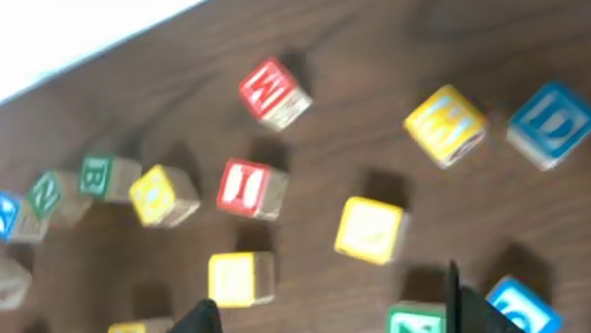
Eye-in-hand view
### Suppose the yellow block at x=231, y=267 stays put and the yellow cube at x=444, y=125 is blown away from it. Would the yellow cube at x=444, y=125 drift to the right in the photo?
yes

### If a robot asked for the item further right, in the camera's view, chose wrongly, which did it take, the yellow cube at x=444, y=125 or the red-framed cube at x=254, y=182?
the red-framed cube

